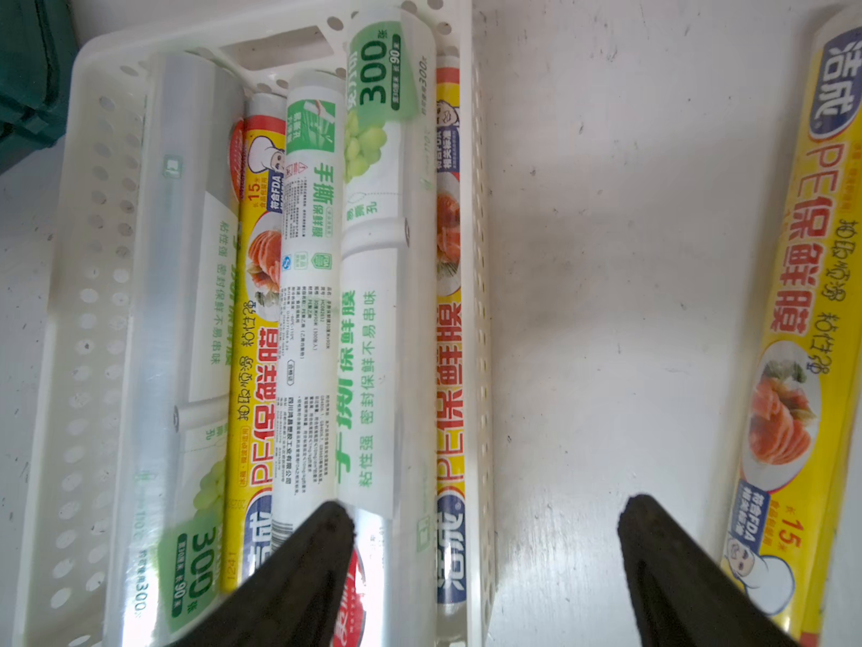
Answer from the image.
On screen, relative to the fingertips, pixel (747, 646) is lower.
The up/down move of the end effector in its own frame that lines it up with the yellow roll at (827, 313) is 1.4 centimetres up.
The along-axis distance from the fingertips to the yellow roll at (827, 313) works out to 9.3 centimetres.
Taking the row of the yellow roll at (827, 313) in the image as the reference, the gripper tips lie below it.
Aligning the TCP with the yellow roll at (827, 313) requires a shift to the right.
